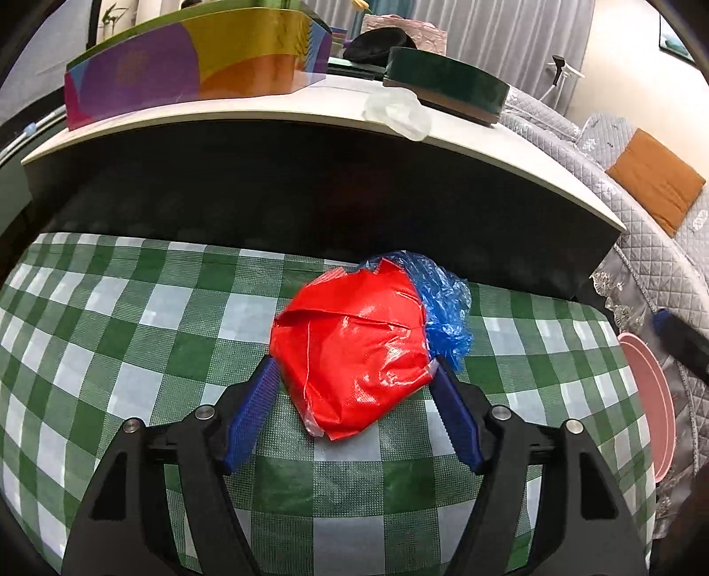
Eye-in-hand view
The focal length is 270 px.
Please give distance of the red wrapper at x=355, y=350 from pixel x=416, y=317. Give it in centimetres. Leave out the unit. 3.0
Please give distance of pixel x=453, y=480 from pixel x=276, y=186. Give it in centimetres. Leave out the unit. 18.3
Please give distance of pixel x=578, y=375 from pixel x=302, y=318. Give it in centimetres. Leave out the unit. 21.6
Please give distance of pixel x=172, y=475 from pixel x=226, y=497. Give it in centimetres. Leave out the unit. 7.3
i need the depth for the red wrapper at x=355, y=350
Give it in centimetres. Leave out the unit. 10.8
